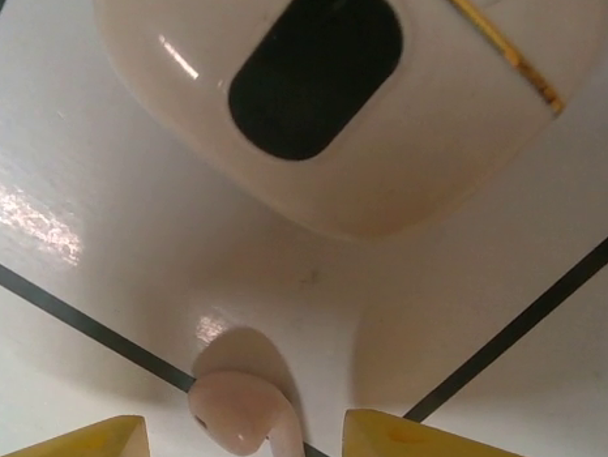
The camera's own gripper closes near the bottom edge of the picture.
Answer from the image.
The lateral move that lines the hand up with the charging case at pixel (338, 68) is 0.009 m right.
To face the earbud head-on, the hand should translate 0.000 m left and 0.003 m up.
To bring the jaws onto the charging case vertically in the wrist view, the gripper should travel 0.065 m up.
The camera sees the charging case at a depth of 0.052 m.
